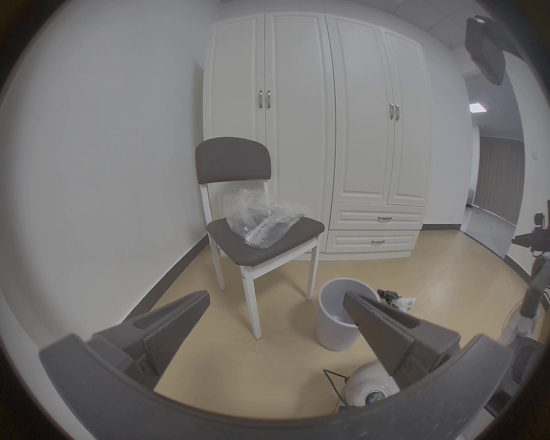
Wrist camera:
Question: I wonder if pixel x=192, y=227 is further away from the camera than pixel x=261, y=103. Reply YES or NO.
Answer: YES

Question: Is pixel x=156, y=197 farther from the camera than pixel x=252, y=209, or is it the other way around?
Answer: pixel x=156, y=197

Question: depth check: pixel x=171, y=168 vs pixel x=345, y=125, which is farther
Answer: pixel x=171, y=168

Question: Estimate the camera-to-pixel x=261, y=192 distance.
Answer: 669 mm

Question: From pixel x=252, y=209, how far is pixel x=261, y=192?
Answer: 131 mm

